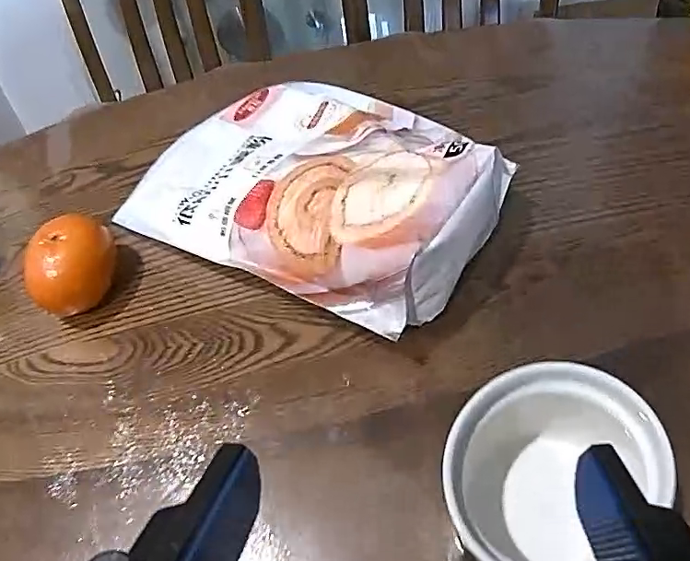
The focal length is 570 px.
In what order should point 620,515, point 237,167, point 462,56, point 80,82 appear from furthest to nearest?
1. point 80,82
2. point 462,56
3. point 237,167
4. point 620,515

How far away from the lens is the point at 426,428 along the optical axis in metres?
0.256

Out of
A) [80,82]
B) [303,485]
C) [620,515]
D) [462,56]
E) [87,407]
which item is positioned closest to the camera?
[620,515]

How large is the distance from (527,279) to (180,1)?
3.299 ft

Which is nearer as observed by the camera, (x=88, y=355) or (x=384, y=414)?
(x=384, y=414)

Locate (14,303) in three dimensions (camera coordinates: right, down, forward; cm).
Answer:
(-23.1, 1.3, 34.3)

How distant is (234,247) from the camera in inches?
11.99

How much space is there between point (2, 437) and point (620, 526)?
0.327m

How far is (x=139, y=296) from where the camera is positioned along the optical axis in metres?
0.329

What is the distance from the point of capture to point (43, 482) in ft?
0.867

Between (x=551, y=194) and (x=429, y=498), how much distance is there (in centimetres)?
20.2

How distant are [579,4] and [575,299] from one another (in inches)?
51.80

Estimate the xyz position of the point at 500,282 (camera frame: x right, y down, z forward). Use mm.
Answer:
(85, 1, 300)

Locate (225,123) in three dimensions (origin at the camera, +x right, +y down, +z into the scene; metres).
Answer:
(-0.087, -0.111, 0.388)

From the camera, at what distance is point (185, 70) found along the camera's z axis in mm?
1050

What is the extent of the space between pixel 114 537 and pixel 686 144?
443mm

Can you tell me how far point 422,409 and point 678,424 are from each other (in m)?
0.129

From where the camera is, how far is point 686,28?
0.450m

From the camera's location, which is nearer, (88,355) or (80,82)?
(88,355)

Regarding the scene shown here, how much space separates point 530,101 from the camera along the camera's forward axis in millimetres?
392

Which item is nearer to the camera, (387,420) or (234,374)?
(387,420)

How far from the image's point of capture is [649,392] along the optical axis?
0.815 ft

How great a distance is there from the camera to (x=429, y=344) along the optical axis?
283mm
